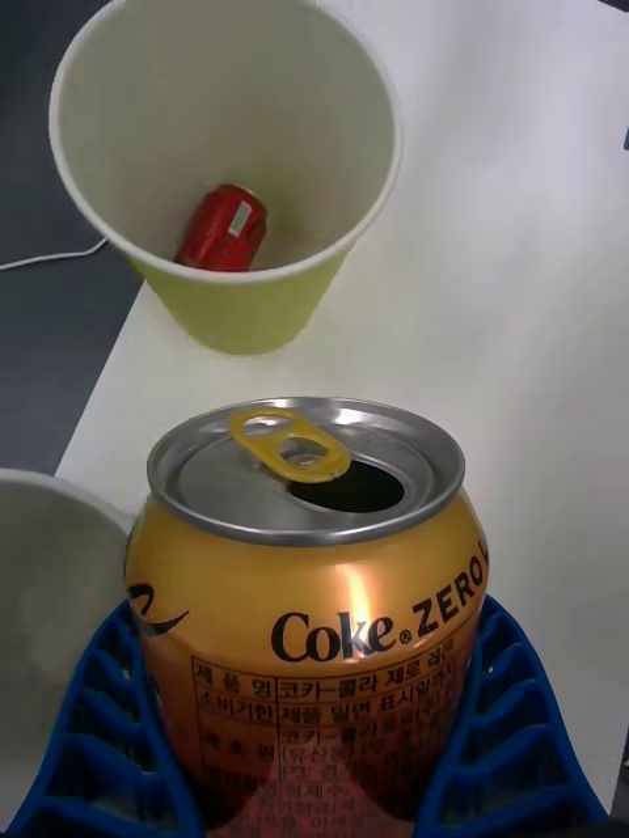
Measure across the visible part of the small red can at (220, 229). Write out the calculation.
Physical size ≈ 7.1 cm
Edges: (191, 218), (260, 245)
Size in the image = √((260 - 191)² + (245 - 218)²) = 74 px
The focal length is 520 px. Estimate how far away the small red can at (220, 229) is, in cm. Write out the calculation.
Depth = focal length · physical size / size in the image = 520 · 7.1 / 74 = 49.9 cm
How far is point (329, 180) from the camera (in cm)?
43.3
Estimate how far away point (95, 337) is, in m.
1.26
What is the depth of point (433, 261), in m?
0.56
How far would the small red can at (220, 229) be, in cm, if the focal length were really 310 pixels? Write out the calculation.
Depth = focal length · physical size / size in the image = 310 · 7.1 / 74 = 29.7 cm
